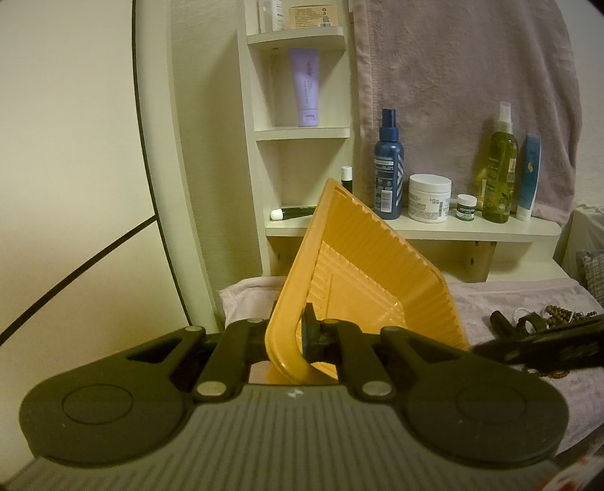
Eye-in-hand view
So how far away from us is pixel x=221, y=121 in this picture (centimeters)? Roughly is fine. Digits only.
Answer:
42
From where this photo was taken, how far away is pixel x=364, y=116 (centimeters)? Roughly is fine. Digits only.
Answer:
37
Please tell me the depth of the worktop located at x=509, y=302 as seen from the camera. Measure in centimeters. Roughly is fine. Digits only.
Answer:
32
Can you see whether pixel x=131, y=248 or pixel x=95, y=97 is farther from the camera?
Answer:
pixel x=131, y=248
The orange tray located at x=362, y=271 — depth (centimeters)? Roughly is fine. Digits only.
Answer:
35
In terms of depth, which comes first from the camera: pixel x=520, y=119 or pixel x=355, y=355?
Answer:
pixel x=355, y=355
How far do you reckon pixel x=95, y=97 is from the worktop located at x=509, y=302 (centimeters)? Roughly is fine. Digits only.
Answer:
68
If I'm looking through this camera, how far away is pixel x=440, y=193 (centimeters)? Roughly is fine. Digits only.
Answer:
34
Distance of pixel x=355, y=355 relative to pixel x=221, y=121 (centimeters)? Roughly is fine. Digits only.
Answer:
44
